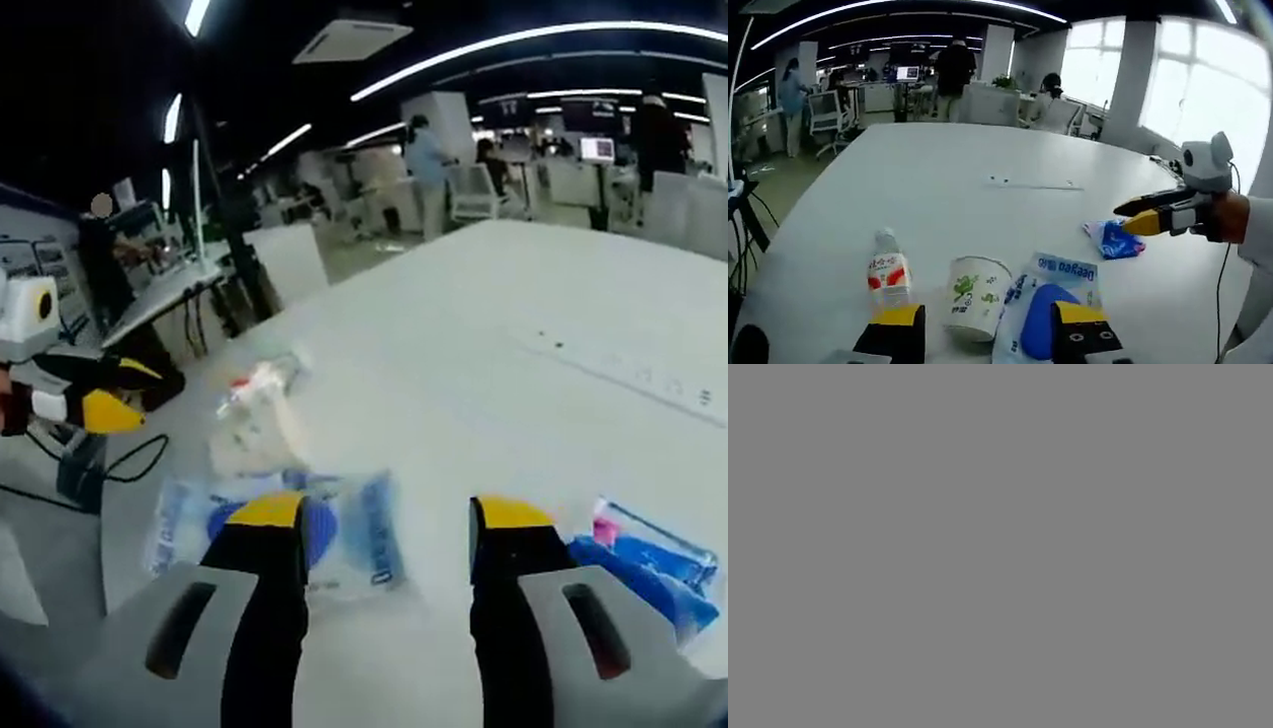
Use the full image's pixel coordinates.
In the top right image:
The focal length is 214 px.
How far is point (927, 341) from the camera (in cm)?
19.9
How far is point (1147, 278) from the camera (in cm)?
30.9
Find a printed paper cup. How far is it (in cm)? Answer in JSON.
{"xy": [978, 294], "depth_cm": 19.9}
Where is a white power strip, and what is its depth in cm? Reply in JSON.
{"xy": [1033, 183], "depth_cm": 53.4}
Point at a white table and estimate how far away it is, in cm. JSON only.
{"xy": [941, 194], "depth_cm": 44.2}
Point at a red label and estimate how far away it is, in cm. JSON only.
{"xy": [891, 279], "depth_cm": 20.0}
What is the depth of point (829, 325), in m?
0.178
